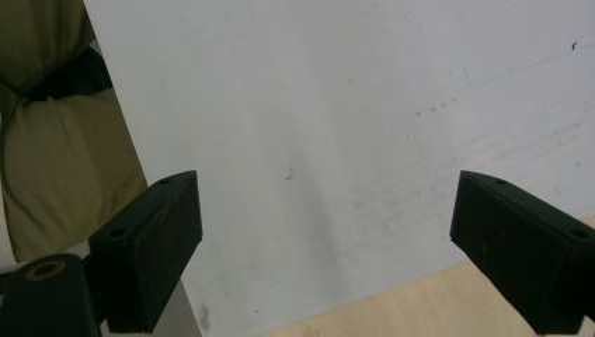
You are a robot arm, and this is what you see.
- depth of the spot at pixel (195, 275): 226 mm
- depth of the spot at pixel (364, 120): 229 mm
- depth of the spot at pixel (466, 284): 247 mm
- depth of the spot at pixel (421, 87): 230 mm
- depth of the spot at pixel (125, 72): 225 mm
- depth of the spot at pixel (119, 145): 357 mm
